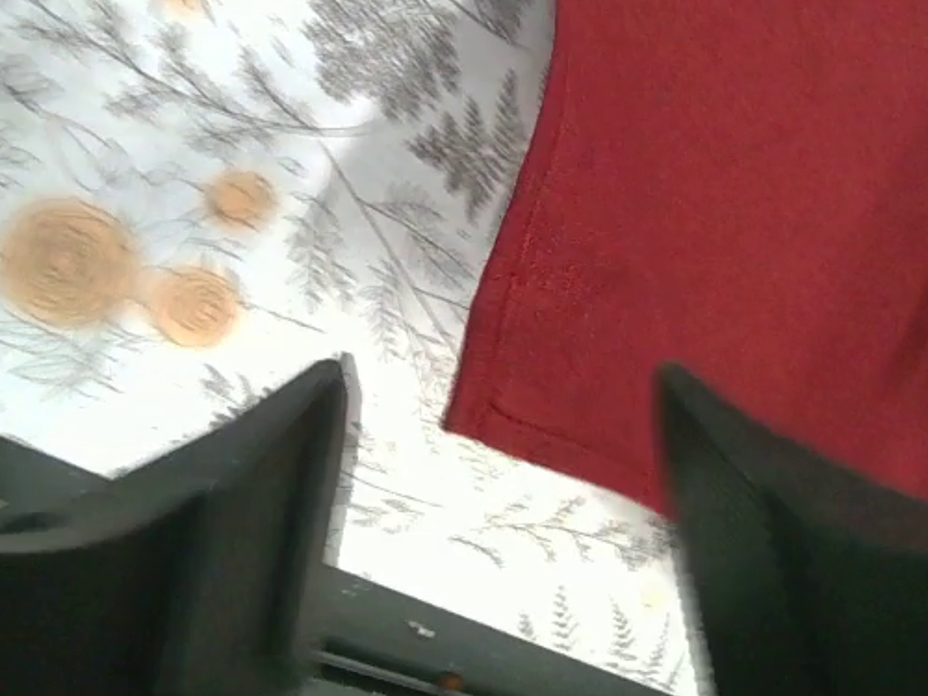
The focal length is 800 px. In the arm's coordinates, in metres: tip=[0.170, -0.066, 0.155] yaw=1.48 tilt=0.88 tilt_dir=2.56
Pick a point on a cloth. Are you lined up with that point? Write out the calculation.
Cloth: pixel (843, 167)
Spot straight below the gripper: (290, 274)
Error right in the image ≈ 0.290 m
Error up in the image ≈ 0.039 m
Image right, in the arm's axes = (cos(yaw), sin(yaw)) = (cos(1.48), sin(1.48)) = (0.091, 0.996)
Image up, in the arm's axes = (-sin(yaw), cos(yaw)) = (-0.996, 0.091)
Move = error right × image right + error up × image up = 0.290 × (0.091, 0.996) + 0.039 × (-0.996, 0.091) = (-0.012, 0.292) m
Goal = tip + move = (0.170, -0.066) + (-0.012, 0.292) = (0.158, 0.226) m
Length of the move = √((-0.012)² + 0.292²) = 0.292 m
Lined up (within 0.02 m)? 0.292 ≥ 0.02, so no
